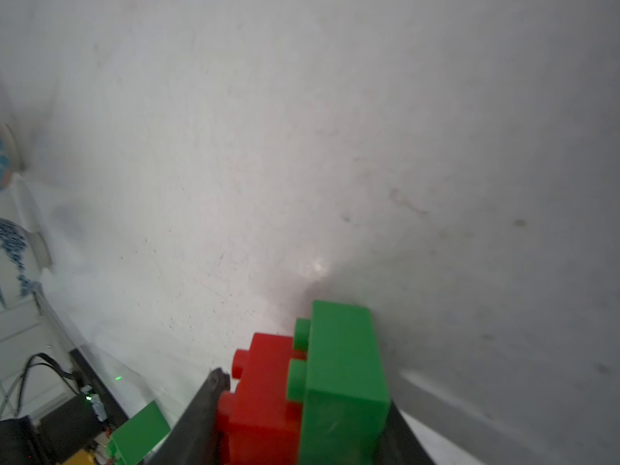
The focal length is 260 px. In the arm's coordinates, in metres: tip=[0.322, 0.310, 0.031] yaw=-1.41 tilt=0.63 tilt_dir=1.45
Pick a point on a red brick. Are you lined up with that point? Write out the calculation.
Red brick: pixel (263, 402)
Going straight down, the gripper lands at: (292, 381)
Offset right in the image ≈ 0.006 m, after correcting for the viewing angle (in raw pixels, the point is left of the landing spot)
Offset up in the image ≈ 0.016 m, after correcting for the viewing angle (in raw pixels, the point is below the landing spot)
Image right, in the arm's axes = (cos(yaw), sin(yaw)) = (cos(-1.41), sin(-1.41)) = (0.160, -0.987)
Image up, in the arm's axes = (-sin(yaw), cos(yaw)) = (0.987, 0.160)
Move = offset right × image right + offset up × image up = 0.006 × (0.160, -0.987) + 0.016 × (0.987, 0.160) = (0.017, -0.003) m
Target = tip + move = (0.322, 0.310) + (0.017, -0.003) = (0.339, 0.307) m
Distance to move = √(0.017² + (-0.003)²) = 0.017 m
Lined up (within 0.02 m)? 0.017 < 0.02, so yes
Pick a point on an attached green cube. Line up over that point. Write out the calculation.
Attached green cube: pixel (343, 383)
Going straight down, the gripper lands at: (292, 381)
Offset right in the image ≈ 0.025 m
Offset up in the image ≈ 0.028 m
Image right, in the arm's axes = (cos(yaw), sin(yaw)) = (cos(-1.41), sin(-1.41)) = (0.160, -0.987)
Image up, in the arm's axes = (-sin(yaw), cos(yaw)) = (0.987, 0.160)
Move = offset right × image right + offset up × image up = 0.025 × (0.160, -0.987) + 0.028 × (0.987, 0.160) = (0.032, -0.020) m
Target = tip + move = (0.322, 0.310) + (0.032, -0.020) = (0.354, 0.290) m
Distance to move = √(0.032² + (-0.020)²) = 0.038 m
Lined up before the move (within 0.02 m)? 0.038 ≥ 0.02, so no
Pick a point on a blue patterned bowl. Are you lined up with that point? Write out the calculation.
Blue patterned bowl: pixel (9, 258)
Going straight down, the gripper lands at: (292, 381)
Offset right in the image ≈ -0.421 m
Offset up in the image ≈ -0.050 m, after correcting for the viewing angle (in raw pixels, the point is above the landing spot)
Image right, in the arm's axes = (cos(yaw), sin(yaw)) = (cos(-1.41), sin(-1.41)) = (0.160, -0.987)
Image up, in the arm's axes = (-sin(yaw), cos(yaw)) = (0.987, 0.160)
Move = offset right × image right + offset up × image up = -0.421 × (0.160, -0.987) + (-0.050) × (0.987, 0.160) = (-0.117, 0.408) m
Target = tip + move = (0.322, 0.310) + (-0.117, 0.408) = (0.205, 0.718) m
Distance to move = √((-0.117)² + 0.408²) = 0.424 m
Lined up (within 0.02 m)? 0.424 ≥ 0.02, so no
